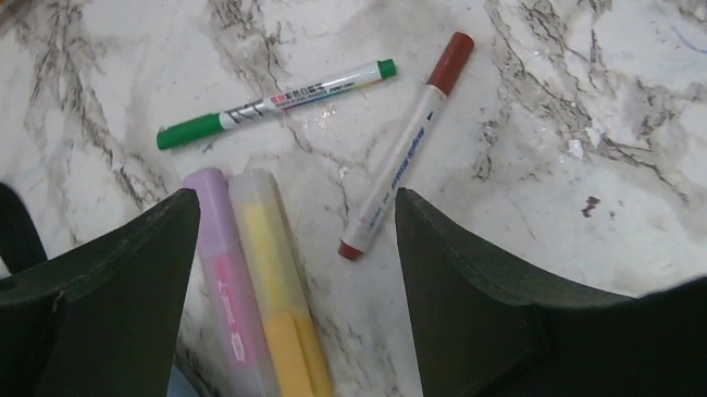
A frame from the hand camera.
Q1. sideways move needed to align with the highlighters at (272, 277)? In inches, please.
A1. left: 0.6in

Q2. How far is the highlighters at (272, 277) beyond where the jaws currently end, along the gripper axis? In inches, please.
A2. 0.6in

